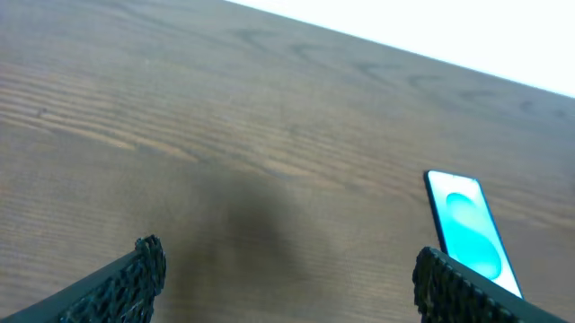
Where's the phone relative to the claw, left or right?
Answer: Right.
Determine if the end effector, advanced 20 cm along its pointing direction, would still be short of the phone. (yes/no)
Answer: No.
